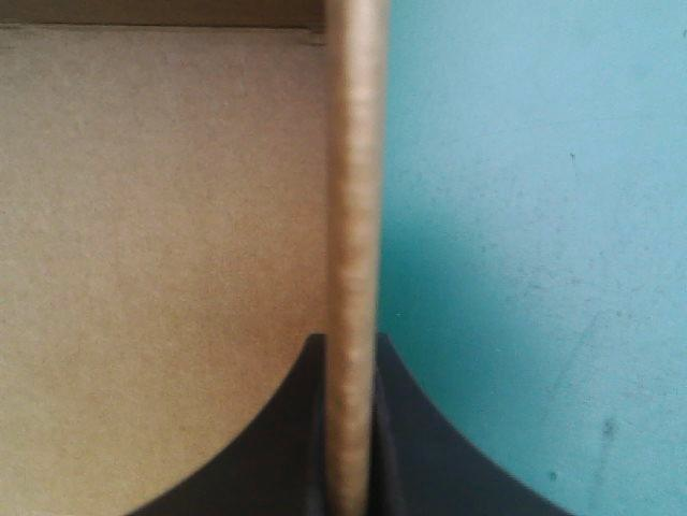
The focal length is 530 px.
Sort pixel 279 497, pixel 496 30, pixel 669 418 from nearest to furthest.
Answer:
pixel 279 497
pixel 669 418
pixel 496 30

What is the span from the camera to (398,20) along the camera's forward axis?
33.7 cm

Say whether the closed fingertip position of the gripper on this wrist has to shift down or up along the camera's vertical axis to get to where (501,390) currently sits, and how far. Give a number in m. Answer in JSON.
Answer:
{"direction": "down", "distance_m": 0.055}

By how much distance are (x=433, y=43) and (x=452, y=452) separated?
0.297 meters

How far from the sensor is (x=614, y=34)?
30.0 centimetres

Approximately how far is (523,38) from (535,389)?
0.201 metres

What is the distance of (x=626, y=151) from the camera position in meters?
0.292

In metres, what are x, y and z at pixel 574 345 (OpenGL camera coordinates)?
(0.125, -0.061, -0.288)

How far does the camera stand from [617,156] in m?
0.293

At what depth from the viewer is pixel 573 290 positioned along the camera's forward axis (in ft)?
0.955

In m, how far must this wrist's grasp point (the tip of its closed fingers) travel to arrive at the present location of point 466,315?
0.196

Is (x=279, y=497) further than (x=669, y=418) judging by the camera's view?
No

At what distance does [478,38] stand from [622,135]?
3.94 inches

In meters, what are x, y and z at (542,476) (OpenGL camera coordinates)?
(0.106, -0.129, -0.284)

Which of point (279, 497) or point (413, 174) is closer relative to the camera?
point (279, 497)

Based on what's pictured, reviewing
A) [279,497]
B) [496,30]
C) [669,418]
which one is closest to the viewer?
[279,497]

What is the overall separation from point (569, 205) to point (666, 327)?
0.257 ft

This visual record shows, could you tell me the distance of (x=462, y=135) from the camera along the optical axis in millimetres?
318

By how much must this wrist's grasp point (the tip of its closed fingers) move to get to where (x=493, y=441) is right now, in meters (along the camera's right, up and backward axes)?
(0.081, -0.082, -0.171)

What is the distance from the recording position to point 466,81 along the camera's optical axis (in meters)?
0.321

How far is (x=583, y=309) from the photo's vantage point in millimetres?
289

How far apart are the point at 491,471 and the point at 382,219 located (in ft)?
0.850

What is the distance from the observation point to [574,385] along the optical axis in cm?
28.5

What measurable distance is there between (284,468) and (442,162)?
0.269 metres

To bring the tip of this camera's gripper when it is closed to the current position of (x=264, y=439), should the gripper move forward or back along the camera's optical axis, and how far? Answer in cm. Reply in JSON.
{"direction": "back", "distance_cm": 4.5}

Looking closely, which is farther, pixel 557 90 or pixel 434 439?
pixel 557 90

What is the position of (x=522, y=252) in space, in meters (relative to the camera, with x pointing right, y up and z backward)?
(0.102, -0.011, -0.301)
